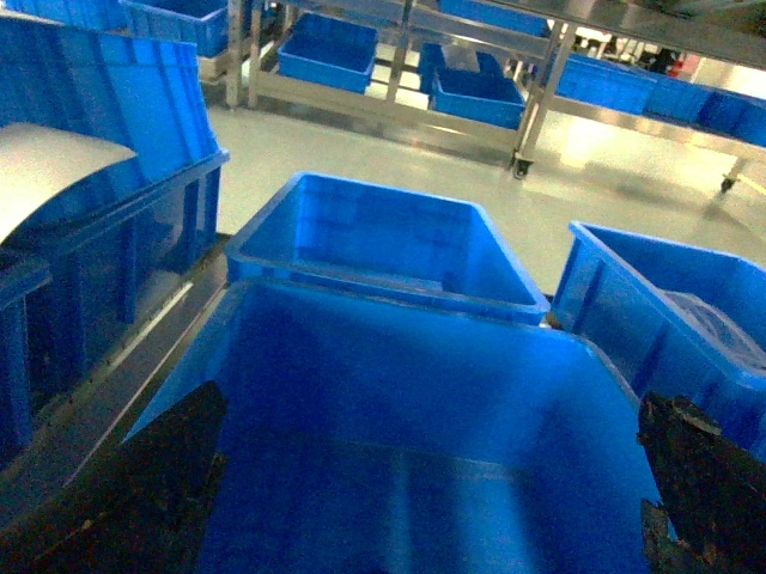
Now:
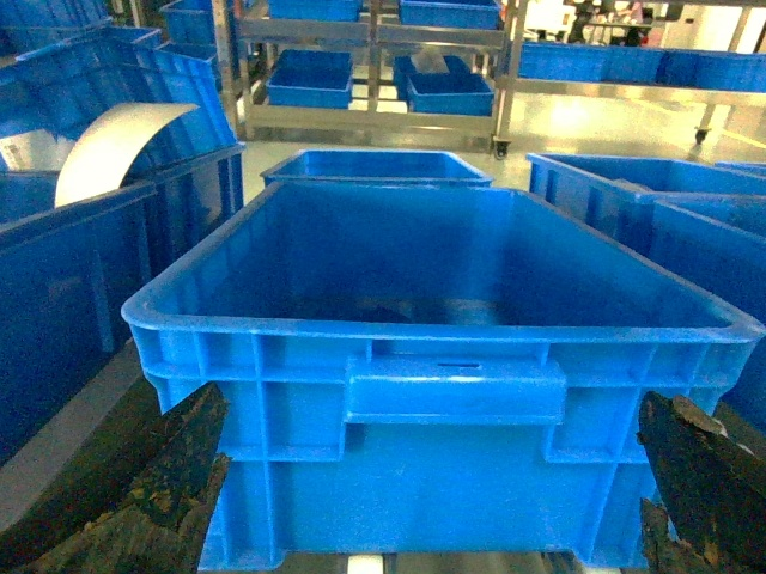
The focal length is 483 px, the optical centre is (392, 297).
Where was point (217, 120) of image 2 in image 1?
[192, 124]
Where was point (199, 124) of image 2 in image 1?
[160, 136]
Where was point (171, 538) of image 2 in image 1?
on the gripper
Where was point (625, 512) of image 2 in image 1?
out of view
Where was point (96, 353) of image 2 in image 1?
out of view
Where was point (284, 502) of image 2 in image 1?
out of view
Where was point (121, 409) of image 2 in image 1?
out of view
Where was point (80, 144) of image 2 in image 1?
out of view
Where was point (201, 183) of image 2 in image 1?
[152, 219]
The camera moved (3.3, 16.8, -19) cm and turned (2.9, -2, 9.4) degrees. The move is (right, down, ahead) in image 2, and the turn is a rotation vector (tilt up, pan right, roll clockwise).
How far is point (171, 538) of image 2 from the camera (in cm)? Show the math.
In image 1: it moves with the camera, so can't triangulate
Depth: about 7.8 cm
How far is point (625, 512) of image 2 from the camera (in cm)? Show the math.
In image 1: out of view, so can't triangulate
Depth: about 27.5 cm
